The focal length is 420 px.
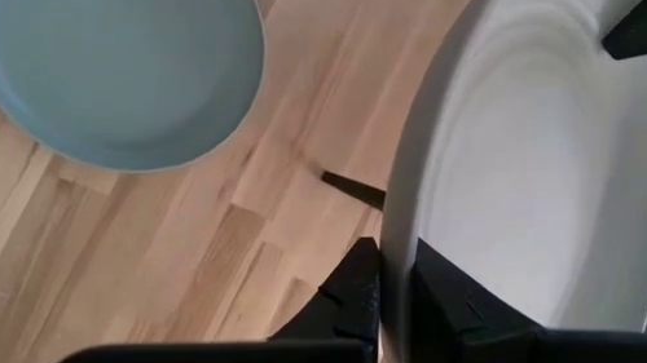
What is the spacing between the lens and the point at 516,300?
0.541 ft

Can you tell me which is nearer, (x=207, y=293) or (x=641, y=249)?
(x=641, y=249)

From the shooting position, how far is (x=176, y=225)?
1.158 feet

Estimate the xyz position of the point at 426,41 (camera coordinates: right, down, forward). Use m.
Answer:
(0.109, -0.148, 0.438)

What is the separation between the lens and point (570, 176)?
0.175 m

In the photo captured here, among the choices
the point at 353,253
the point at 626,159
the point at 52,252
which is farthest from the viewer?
the point at 52,252

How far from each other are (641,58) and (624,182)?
0.058 metres

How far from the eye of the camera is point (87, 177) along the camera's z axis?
0.316 m

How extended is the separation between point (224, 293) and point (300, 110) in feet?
0.593

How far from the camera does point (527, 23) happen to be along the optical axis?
0.134 meters

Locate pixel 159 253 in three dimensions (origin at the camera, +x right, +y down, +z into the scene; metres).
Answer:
(-0.134, 0.059, 0.351)

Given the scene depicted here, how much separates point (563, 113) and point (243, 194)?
271 millimetres

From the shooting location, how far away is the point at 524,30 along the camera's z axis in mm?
135

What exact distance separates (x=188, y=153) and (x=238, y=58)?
0.286 ft

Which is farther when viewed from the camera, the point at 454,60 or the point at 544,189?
the point at 544,189

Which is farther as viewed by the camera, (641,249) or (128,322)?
(128,322)

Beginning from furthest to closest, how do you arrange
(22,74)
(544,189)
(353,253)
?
(22,74) → (544,189) → (353,253)

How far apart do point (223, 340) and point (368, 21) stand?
33.1 cm

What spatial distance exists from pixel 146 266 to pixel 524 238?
11.57 inches

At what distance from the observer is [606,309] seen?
0.186 m

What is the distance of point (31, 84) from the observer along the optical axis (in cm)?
28.9

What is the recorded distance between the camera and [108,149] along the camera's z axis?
0.314m

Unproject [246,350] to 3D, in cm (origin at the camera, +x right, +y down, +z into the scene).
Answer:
(-0.6, 1.4, 3.6)
